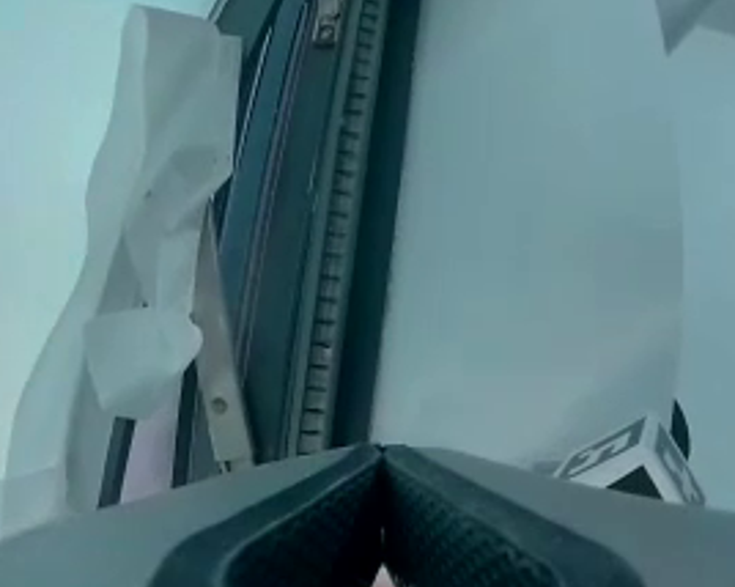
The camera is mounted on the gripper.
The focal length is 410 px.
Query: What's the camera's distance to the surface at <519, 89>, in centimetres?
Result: Somewhere near 32.5 cm.
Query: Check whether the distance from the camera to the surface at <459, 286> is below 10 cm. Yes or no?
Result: no
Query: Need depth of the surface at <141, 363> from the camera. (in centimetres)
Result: Its depth is about 23.3 cm.
